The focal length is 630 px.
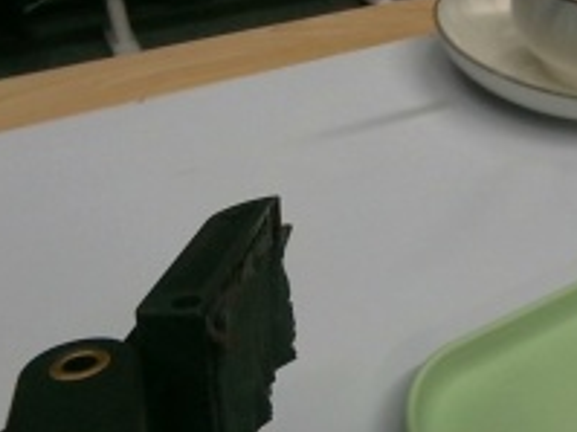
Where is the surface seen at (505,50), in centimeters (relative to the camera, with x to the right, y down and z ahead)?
(14.2, -10.8, 39.6)

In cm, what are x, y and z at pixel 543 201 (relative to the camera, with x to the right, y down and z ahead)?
(12.6, -0.7, 29.6)

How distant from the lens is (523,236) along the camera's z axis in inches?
10.96

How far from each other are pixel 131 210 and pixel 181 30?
163.1cm

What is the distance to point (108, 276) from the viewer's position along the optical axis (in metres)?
0.28

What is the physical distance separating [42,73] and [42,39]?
152.9 cm

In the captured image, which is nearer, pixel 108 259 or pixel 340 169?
pixel 108 259

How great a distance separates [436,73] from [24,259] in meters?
0.25

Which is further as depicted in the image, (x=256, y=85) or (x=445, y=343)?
(x=256, y=85)

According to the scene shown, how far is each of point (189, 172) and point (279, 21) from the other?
1.63 meters

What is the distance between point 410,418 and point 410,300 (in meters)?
0.07

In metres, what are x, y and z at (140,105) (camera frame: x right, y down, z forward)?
(-0.082, -0.062, 0.377)

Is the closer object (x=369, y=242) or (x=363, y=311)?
(x=363, y=311)

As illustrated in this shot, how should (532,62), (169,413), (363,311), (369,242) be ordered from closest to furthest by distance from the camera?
(169,413), (363,311), (369,242), (532,62)

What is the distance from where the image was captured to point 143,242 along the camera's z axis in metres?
0.29

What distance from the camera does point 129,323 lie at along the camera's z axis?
0.26 m

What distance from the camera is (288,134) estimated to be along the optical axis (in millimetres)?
348

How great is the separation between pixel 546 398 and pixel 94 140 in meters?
0.26

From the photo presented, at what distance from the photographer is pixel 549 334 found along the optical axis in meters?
0.23

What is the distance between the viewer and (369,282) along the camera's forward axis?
264 millimetres

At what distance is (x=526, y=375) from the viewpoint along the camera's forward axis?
0.22m

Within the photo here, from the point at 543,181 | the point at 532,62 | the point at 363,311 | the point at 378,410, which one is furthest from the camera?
the point at 532,62

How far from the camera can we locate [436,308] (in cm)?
25.0
